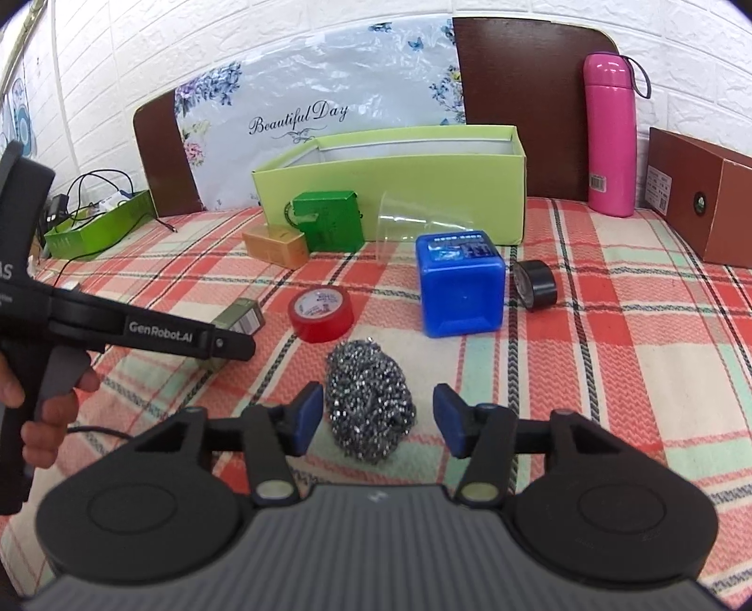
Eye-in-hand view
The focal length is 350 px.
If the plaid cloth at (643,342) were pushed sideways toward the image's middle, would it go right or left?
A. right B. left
B.

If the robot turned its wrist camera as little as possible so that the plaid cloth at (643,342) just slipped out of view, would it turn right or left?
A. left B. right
A.

